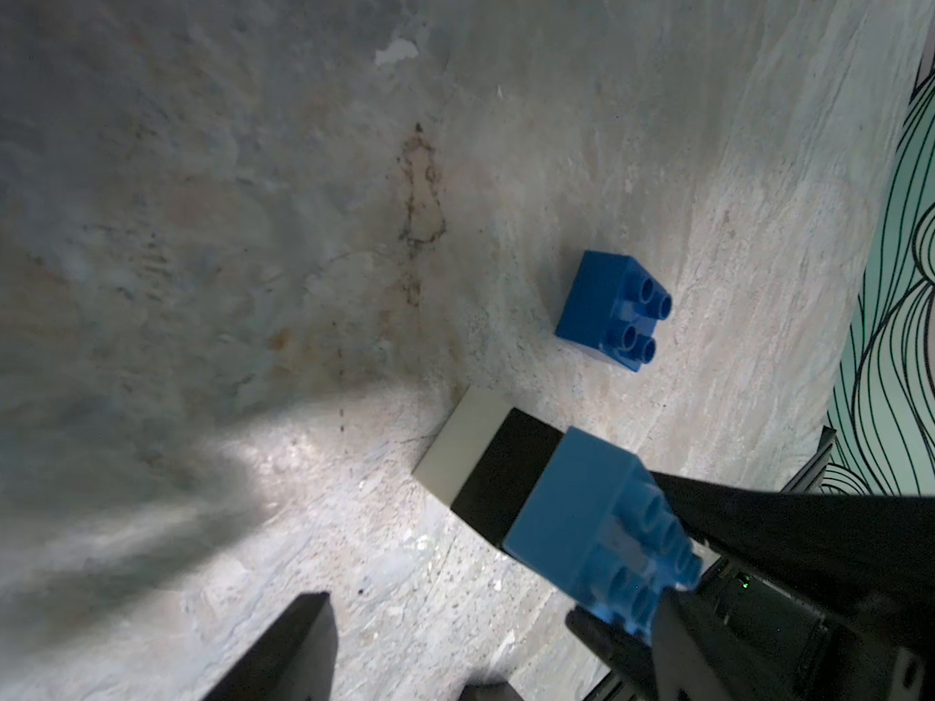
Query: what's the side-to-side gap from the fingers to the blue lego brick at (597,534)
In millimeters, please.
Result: right: 24 millimeters
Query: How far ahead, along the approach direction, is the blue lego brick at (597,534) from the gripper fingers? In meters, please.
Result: 0.013 meters
